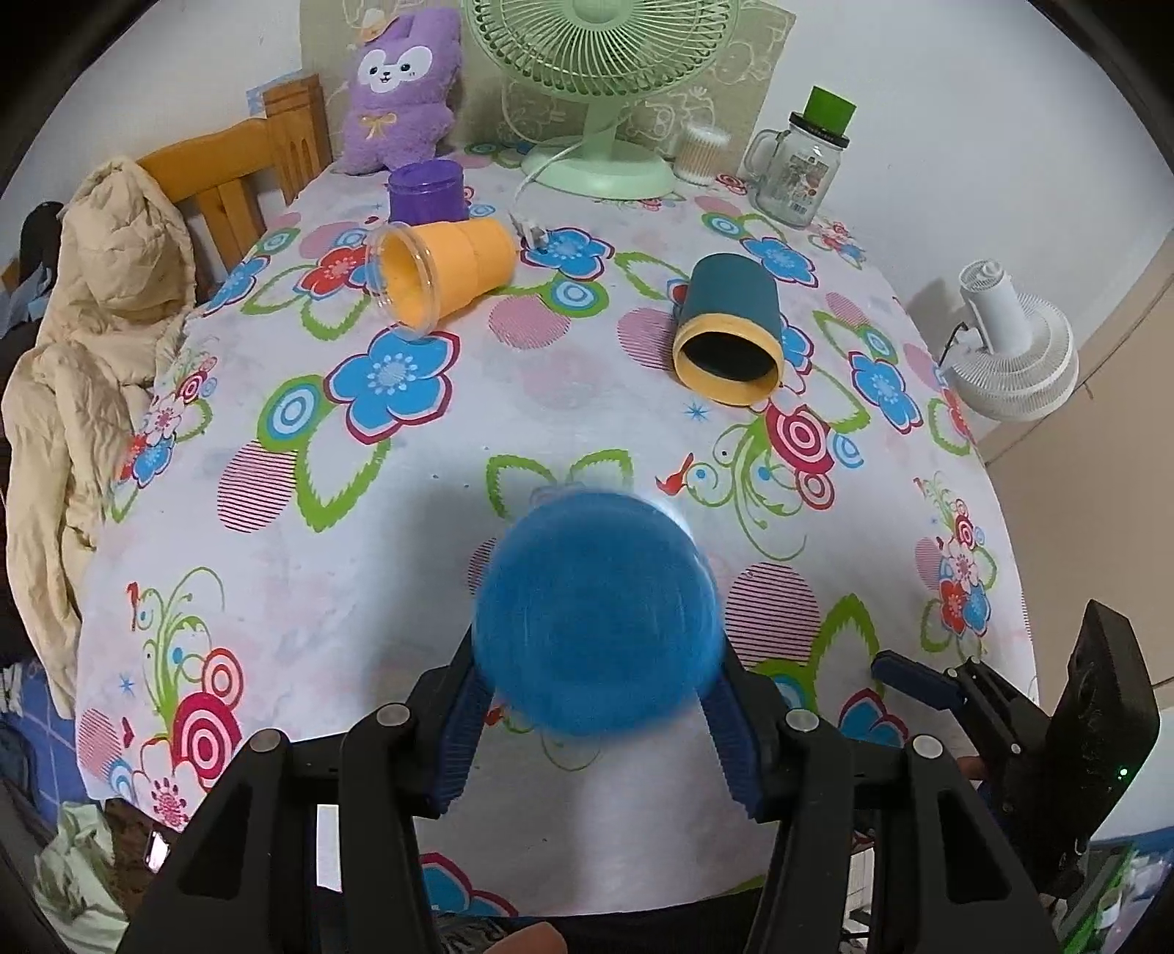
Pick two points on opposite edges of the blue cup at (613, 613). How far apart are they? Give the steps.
True size ≈ 5.6 cm
Edge pixels: (473, 613), (723, 613)
Apparent size = 723 − 473 = 250 px
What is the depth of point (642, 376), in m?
0.27
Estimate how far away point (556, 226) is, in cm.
34.0
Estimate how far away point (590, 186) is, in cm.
36.9
